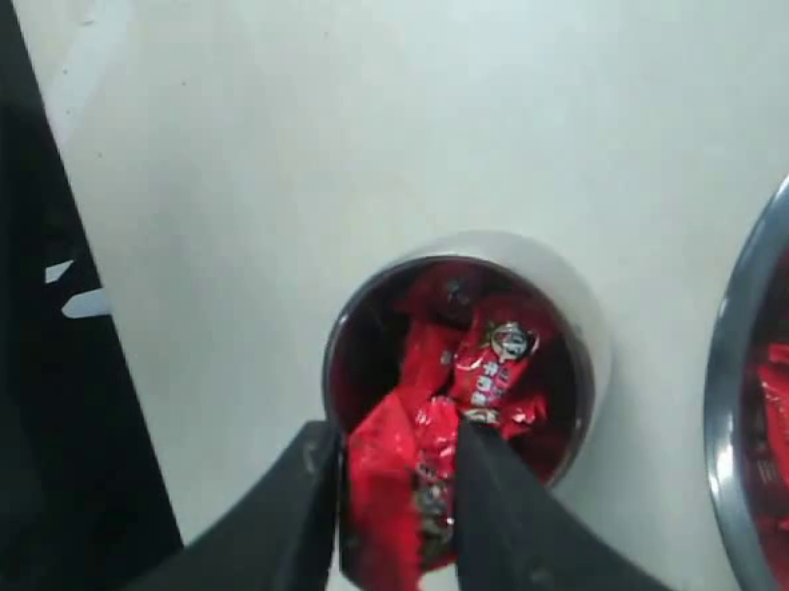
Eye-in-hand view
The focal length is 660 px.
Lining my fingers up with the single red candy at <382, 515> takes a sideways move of 3 mm to the left.
